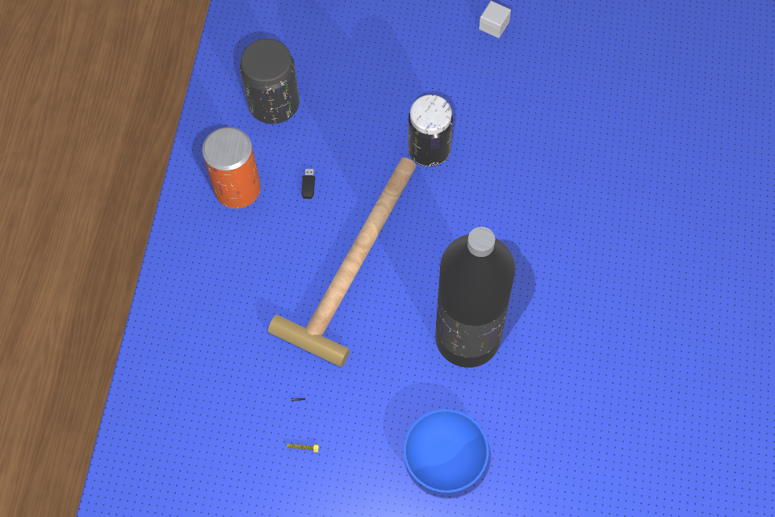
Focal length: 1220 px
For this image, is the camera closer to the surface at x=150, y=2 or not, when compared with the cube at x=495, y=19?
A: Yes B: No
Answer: B
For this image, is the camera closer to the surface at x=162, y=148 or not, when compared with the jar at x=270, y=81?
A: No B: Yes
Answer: A
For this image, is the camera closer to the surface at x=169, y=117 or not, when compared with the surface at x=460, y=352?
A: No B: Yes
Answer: A
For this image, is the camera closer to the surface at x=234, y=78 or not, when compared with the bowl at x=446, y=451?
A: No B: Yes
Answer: A
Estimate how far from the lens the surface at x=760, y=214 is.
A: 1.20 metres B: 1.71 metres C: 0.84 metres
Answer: B
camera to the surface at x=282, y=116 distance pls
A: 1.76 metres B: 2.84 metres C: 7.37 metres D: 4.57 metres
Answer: A
